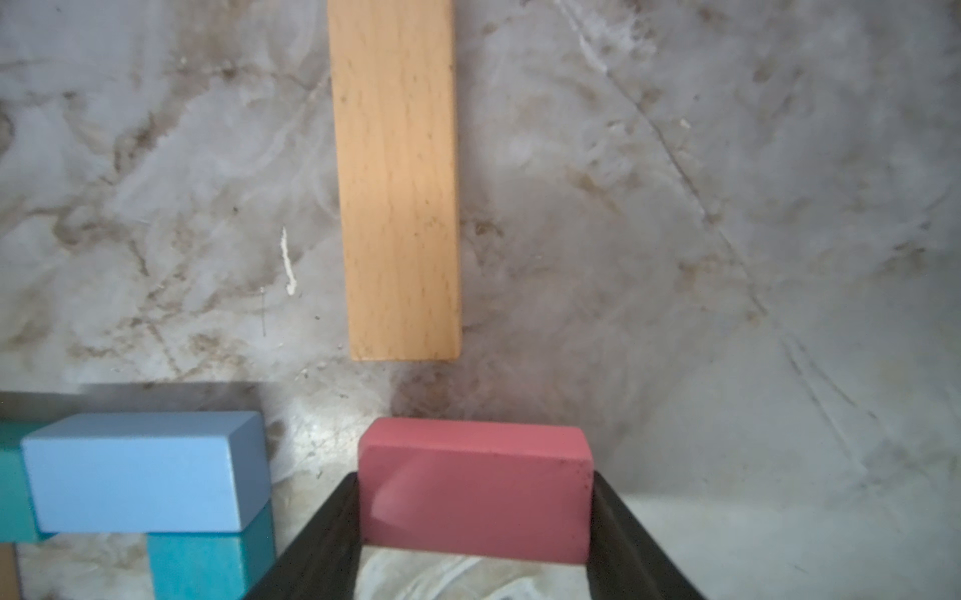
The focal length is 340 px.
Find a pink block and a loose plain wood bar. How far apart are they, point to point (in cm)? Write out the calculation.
Pink block: at (475, 482), depth ~ 8.4 cm
Loose plain wood bar: at (397, 177), depth ~ 8.3 cm
Gap across the image ~ 7.3 cm
Depth gap = 8.4 - 8.3 = 0.1 cm
Total distance = sqrt(gap across the image**2 + depth gap**2) = sqrt(7.3**2 + 0.1**2) = 7.3 cm
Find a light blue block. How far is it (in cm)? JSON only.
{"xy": [139, 472], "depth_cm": 9.5}
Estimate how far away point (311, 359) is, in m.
0.104
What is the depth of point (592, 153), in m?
0.095
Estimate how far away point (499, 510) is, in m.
0.084
